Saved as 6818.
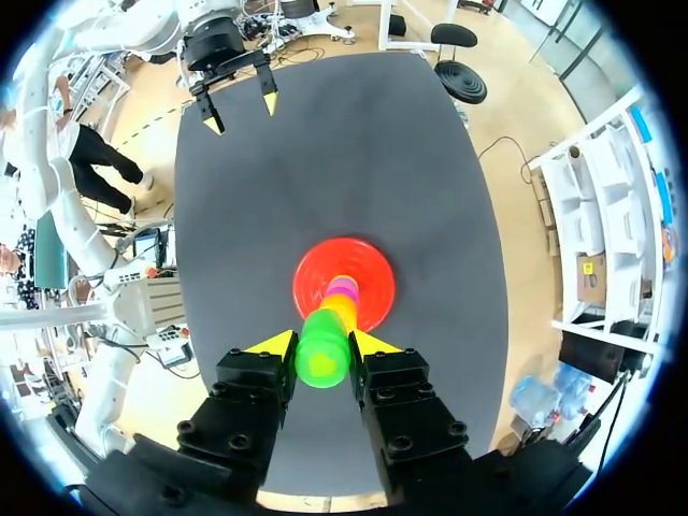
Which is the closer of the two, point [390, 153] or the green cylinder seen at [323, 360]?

The green cylinder seen at [323, 360]

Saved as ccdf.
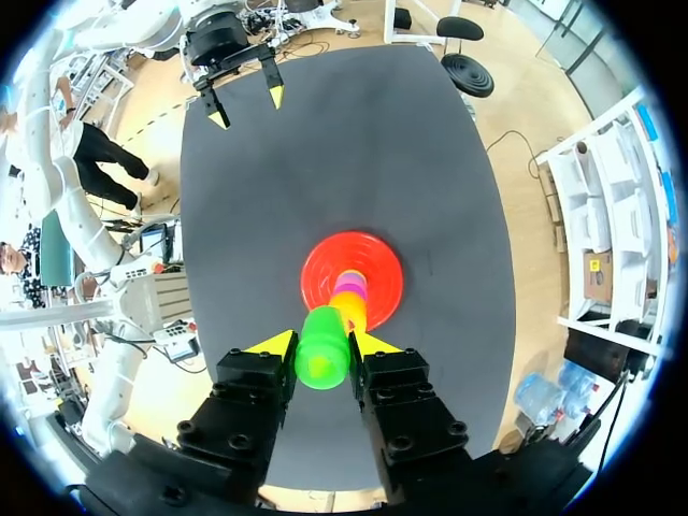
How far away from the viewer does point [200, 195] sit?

433 mm

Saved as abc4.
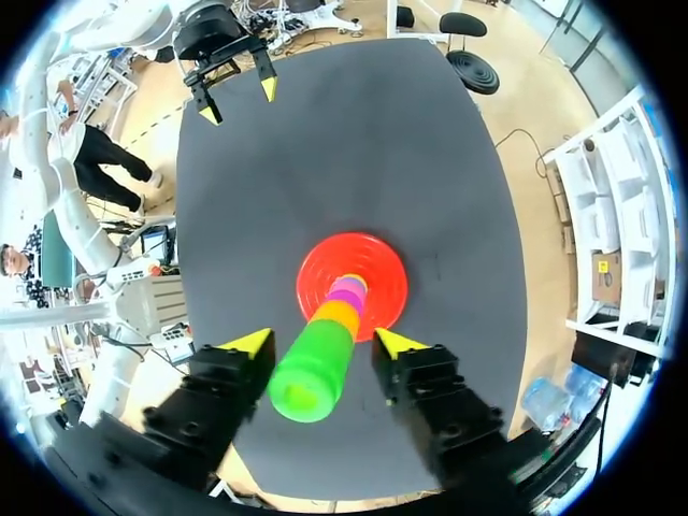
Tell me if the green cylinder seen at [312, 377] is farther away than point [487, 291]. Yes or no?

No

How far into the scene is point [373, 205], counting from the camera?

353 mm

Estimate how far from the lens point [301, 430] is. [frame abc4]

349 mm

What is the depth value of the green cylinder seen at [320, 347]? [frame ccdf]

94 mm

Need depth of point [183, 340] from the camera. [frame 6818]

521 mm

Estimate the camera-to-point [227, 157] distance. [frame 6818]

428 mm

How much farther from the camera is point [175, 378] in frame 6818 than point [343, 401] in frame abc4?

825 mm

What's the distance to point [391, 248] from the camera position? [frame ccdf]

375 mm

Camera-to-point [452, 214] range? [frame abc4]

330 mm

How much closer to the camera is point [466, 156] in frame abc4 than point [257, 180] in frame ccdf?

88 mm

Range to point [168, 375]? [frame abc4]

1259 mm

